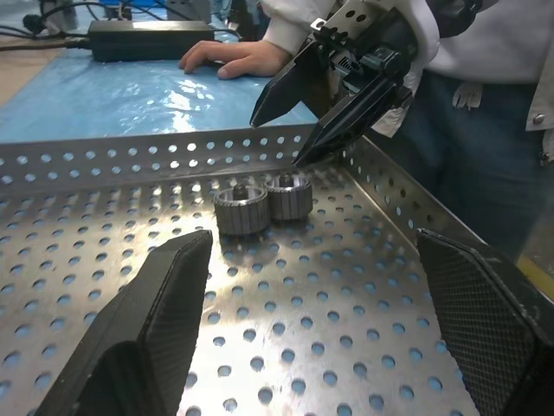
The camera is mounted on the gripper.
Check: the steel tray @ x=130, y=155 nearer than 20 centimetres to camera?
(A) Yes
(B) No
(B)
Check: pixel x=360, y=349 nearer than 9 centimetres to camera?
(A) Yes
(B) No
(B)
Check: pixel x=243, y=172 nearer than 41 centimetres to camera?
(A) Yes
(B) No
(A)
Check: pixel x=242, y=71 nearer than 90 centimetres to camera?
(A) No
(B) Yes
(B)
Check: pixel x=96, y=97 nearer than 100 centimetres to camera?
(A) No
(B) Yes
(B)
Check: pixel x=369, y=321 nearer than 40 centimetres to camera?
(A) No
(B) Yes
(B)
